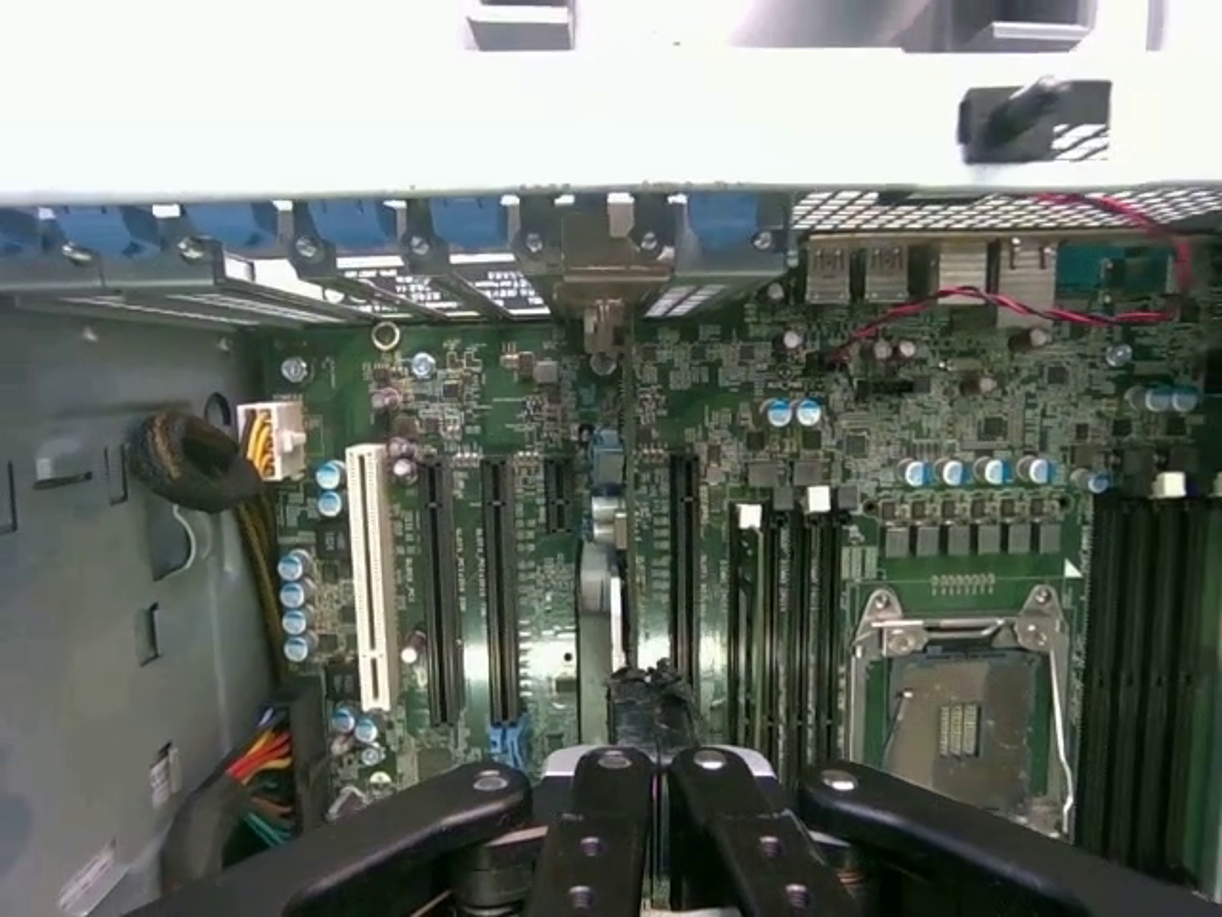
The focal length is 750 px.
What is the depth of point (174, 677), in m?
0.202
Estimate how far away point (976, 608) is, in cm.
25.5
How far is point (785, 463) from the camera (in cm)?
24.7
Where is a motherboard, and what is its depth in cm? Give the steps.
Position in the image: (787, 514)
Endpoints: (279, 513), (1097, 550)
Apparent span = √((1097 - 279)² + (550 - 513)²) = 819 px
True span ≈ 27.6 cm
Distance from the camera = focal length · true span / apparent span = 750 · 27.6 / 819 = 25.3 cm
